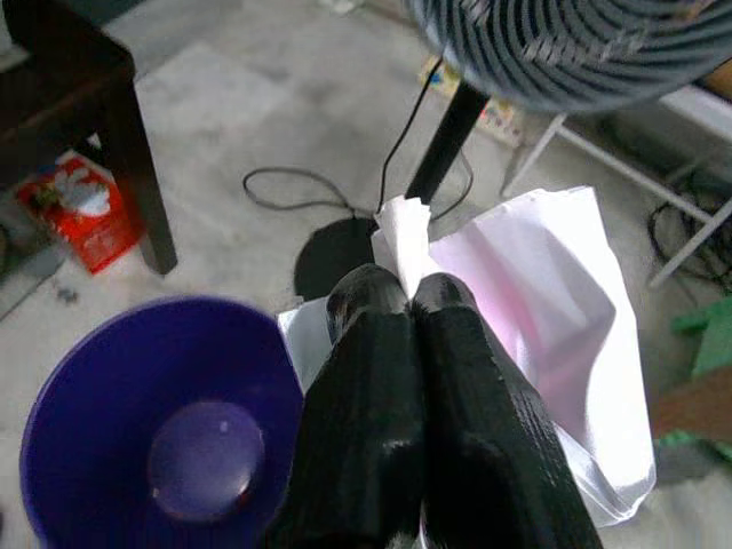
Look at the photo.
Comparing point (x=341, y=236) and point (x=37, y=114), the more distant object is point (x=341, y=236).
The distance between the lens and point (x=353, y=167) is 101 cm.
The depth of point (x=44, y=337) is 74 cm.
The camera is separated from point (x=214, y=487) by 68 cm.
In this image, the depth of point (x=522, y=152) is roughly 116 cm.
